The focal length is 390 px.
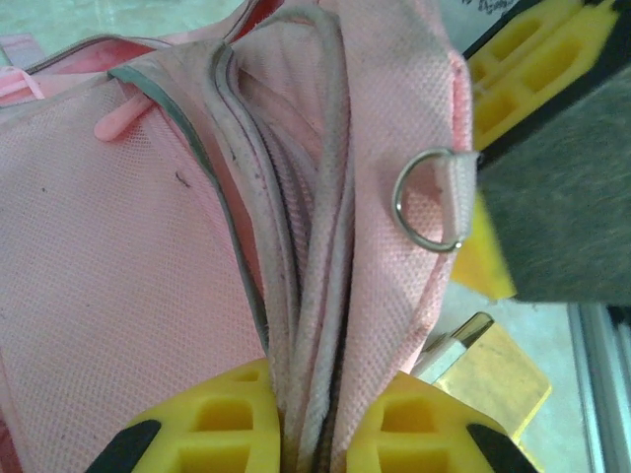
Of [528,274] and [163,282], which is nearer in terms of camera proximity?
[528,274]

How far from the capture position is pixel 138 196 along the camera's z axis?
16.8cm

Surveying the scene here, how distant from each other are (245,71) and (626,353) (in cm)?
36.8

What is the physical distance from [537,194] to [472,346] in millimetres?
182

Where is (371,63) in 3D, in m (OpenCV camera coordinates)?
(0.011, -0.032, 0.070)

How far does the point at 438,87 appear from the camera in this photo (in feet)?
0.209

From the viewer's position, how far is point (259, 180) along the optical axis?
8.5 centimetres

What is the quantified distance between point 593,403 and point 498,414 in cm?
13.0

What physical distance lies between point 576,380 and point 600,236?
0.281 metres

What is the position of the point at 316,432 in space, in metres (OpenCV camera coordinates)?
(0.001, 0.032, 0.064)

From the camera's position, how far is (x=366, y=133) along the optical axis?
2.74 inches

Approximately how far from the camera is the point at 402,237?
6.5cm

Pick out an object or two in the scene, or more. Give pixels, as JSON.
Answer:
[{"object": "metal D-ring", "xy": [429, 197]}]

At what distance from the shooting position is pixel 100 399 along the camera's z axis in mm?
132

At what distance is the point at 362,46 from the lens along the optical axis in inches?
2.85

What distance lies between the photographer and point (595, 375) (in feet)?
0.973

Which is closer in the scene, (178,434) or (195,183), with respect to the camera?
(178,434)

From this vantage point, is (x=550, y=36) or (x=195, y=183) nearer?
(x=550, y=36)
